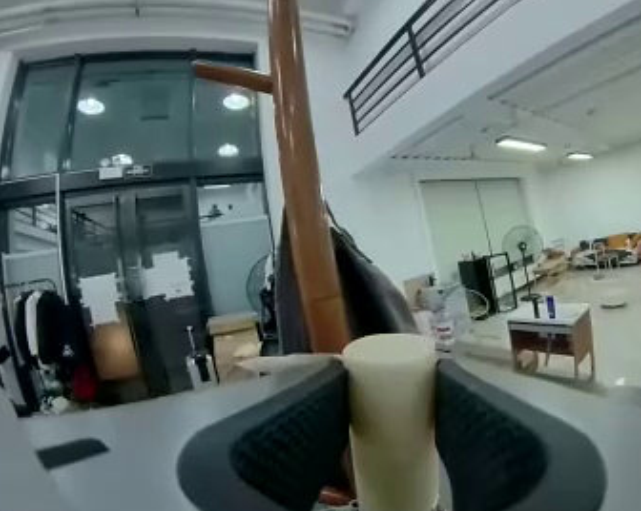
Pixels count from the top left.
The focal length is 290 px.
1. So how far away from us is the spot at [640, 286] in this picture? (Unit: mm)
Roughly 2626 millimetres
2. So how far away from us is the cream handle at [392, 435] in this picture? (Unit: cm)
Roughly 9.5 centimetres
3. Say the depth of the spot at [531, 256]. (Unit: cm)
Roughly 437.2 centimetres
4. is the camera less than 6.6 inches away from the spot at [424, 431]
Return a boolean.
True
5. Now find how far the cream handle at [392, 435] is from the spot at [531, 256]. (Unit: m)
Roughly 5.718 metres
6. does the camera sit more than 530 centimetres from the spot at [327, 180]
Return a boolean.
False
